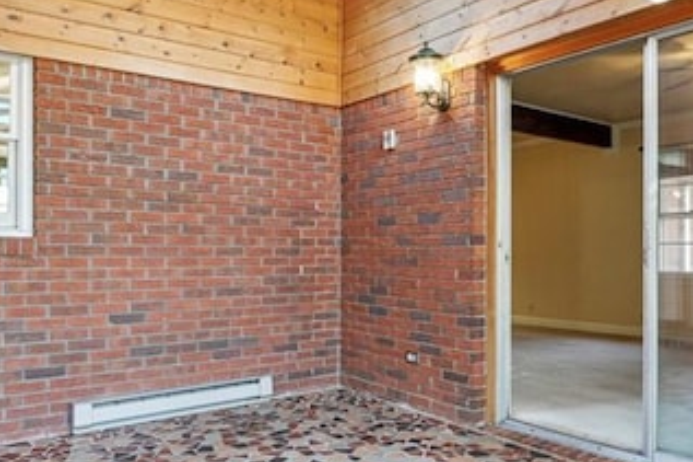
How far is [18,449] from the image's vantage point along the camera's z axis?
3.68 m

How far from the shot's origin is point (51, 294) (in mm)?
4014

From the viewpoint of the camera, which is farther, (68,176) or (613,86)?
(613,86)

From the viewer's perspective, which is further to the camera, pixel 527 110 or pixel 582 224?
pixel 582 224

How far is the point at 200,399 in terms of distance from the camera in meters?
4.46

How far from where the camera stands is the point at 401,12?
15.4 ft

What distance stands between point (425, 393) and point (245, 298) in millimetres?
1508

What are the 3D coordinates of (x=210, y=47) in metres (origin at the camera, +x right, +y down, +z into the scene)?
(-0.96, -1.31, 4.66)

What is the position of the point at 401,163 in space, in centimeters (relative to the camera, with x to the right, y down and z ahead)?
(41, -49, 463)

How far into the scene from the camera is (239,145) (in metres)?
4.78

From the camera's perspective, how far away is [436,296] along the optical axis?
4.29 m

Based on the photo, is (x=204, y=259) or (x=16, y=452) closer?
(x=16, y=452)

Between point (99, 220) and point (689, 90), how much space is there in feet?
11.7

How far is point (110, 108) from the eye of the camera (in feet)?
14.0

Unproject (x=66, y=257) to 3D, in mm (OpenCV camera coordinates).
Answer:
(-1747, 173, 4067)

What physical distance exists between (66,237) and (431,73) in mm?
2565

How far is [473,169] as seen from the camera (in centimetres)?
406

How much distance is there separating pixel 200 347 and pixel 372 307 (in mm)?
1314

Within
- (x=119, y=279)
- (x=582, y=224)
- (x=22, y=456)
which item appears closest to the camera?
(x=22, y=456)

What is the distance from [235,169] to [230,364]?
1.44 metres

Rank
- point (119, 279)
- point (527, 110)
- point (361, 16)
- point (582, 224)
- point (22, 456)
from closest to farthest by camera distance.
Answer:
1. point (22, 456)
2. point (119, 279)
3. point (361, 16)
4. point (527, 110)
5. point (582, 224)

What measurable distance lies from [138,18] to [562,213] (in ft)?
23.6

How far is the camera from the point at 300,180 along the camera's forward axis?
508 cm
